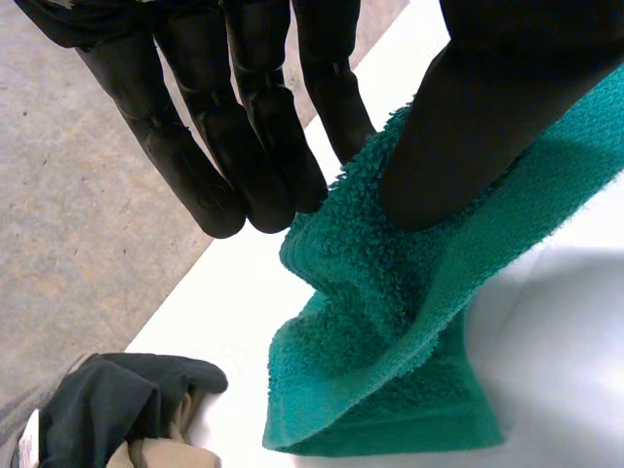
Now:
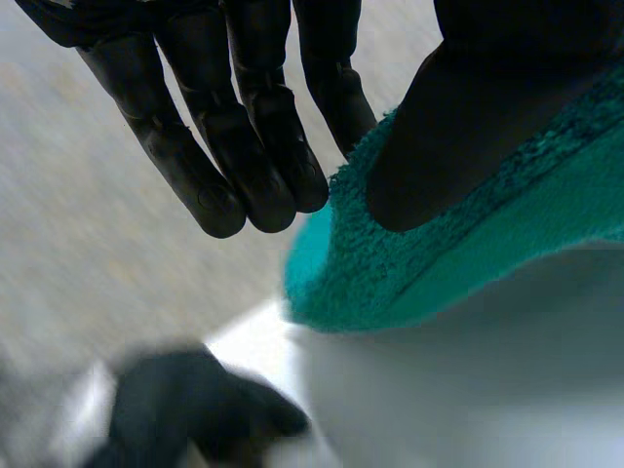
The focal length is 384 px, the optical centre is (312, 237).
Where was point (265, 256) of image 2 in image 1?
[180, 225]
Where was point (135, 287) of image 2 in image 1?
[68, 295]
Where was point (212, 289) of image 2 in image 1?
[141, 270]
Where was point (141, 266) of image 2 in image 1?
[66, 275]
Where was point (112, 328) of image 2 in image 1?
[64, 335]
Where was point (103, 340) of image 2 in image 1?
[61, 348]
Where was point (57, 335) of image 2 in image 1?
[15, 360]
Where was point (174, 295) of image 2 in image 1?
[109, 289]
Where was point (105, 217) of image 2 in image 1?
[8, 245]
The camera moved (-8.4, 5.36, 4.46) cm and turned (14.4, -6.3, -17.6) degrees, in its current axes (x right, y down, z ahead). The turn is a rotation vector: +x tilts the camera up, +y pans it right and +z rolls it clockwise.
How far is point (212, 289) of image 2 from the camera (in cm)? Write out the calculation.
Match in image 1: (141, 270)
Lens distortion: small
Corrected for the turn = (141, 270) rotated by (-14.4, 6.3, 17.6) degrees = (167, 318)
Disparity in x = 167 − 212 = -45 px
Pixels from centre = 167 − 312 = -145 px
Depth = (focal length × move right − pixels from centre × move ahead) / disparity = (384 × (-8.4) − (-145) × 4.46) / (-45) = (-3225.6 − (-646.7)) / (-45) = -2578.9 / (-45) = 57.3 cm
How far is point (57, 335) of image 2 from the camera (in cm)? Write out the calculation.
Match in image 1: (15, 360)
Lens distortion: small
Corrected for the turn = (15, 360) rotated by (-14.4, 6.3, 17.6) degrees = (19, 366)
Disparity in x = 19 − 57 = -38 px
Pixels from centre = 19 − 312 = -293 px
Depth = (focal length × move right − pixels from centre × move ahead) / disparity = (384 × (-8.4) − (-293) × 4.46) / (-38) = (-3225.6 − (-1306.78)) / (-38) = -1918.82 / (-38) = 50.5 cm
